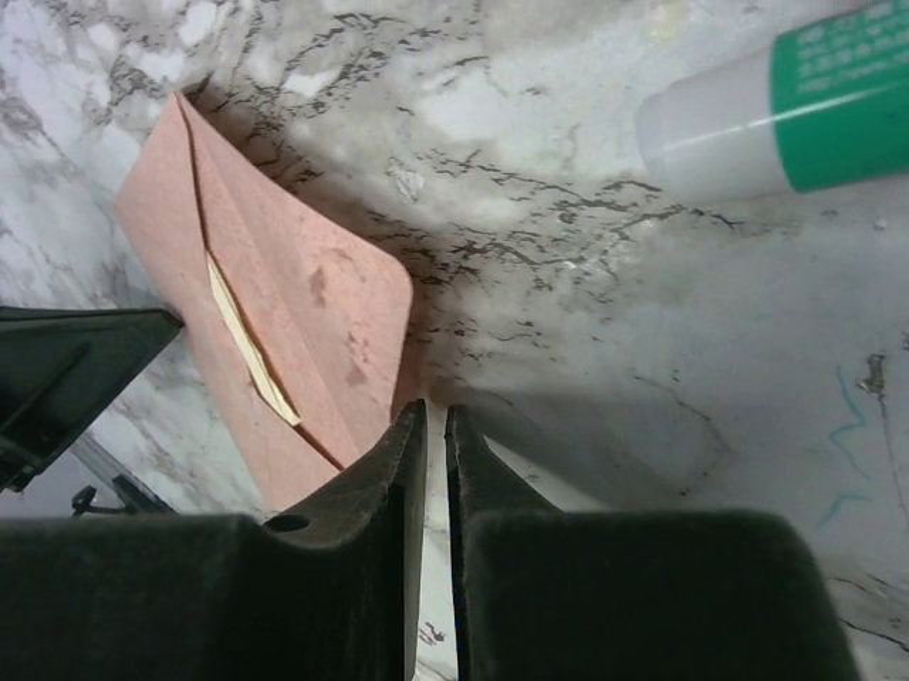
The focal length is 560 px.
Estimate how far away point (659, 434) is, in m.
0.11
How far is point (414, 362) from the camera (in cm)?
15.8
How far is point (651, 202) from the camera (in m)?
0.10
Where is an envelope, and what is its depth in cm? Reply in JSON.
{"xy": [291, 305], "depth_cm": 17.9}
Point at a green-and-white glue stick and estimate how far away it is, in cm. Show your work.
Pixel: (806, 114)
Opposite edges: (768, 48), (800, 192)
Span in pixels = √((800 - 768)² + (192 - 48)²) = 148 px
Physical span ≈ 1.7 cm
Depth = focal length · physical span / span in pixels = 560 · 1.7 / 148 = 6.4 cm
